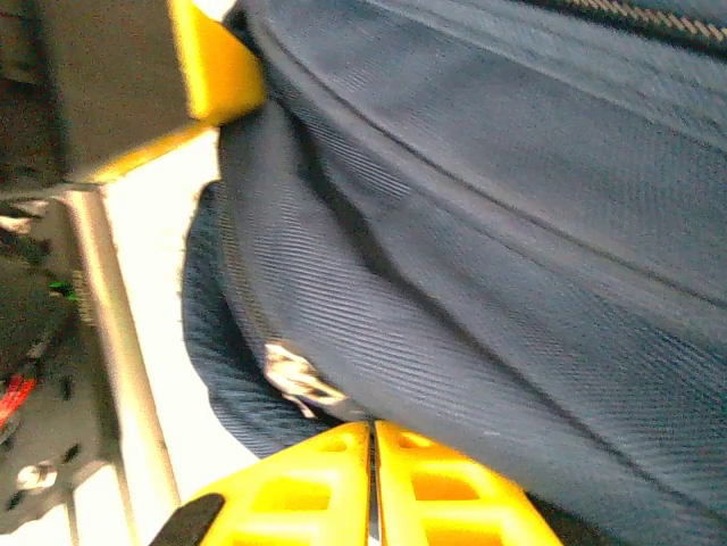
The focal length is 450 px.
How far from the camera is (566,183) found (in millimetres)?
70

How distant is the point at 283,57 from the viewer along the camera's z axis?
0.117m

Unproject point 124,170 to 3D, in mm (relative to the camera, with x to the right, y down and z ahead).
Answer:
(-68, -29, 123)

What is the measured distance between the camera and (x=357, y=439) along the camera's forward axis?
0.080 m

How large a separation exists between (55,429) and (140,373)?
0.049 metres

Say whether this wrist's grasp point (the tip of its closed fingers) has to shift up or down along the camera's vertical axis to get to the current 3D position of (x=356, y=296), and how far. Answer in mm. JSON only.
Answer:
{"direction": "up", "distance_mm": 31}

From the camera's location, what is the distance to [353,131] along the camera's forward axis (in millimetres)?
95

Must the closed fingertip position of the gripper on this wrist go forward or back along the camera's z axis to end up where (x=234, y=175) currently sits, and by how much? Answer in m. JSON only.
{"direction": "forward", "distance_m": 0.031}

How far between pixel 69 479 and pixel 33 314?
0.084 m

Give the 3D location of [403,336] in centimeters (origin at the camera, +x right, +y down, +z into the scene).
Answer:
(0.6, 1.0, 7.3)

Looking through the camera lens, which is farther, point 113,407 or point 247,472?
point 113,407

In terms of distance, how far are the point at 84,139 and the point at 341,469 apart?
103 millimetres

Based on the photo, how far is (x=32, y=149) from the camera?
11.2cm

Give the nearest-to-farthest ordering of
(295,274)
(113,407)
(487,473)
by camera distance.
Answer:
(487,473)
(295,274)
(113,407)

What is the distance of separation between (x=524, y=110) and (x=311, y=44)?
0.200 feet

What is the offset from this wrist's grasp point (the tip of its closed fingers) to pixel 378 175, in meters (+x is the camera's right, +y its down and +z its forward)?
(0.001, -0.057, 0.003)

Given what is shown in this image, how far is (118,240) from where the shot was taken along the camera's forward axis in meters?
0.264

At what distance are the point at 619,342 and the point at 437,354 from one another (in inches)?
1.02

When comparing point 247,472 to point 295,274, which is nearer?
point 247,472

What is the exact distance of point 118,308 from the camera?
239mm

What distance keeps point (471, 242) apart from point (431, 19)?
50 millimetres

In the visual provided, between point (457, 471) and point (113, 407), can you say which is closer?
point (457, 471)

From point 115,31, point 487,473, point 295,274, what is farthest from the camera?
point 115,31

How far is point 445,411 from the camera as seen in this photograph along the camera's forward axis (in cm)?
6.5

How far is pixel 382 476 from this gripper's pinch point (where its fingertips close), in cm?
2.6

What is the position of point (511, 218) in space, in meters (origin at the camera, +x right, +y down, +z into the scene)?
(0.024, -0.009, 0.074)

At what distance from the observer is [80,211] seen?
293 mm
